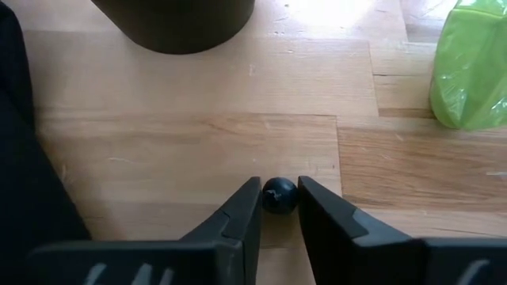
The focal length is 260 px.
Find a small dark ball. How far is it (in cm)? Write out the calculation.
Position in the image: (280, 198)
Endpoints: (280, 177), (280, 214)
Size in the image = 214 − 177 = 37 px
Physical size ≈ 1.5 cm
Distance from the camera = focal length × physical size / size in the image = 260 × 1.5 / 37 = 10.5 cm
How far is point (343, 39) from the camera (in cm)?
14.2
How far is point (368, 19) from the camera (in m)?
0.147
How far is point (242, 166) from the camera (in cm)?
11.7
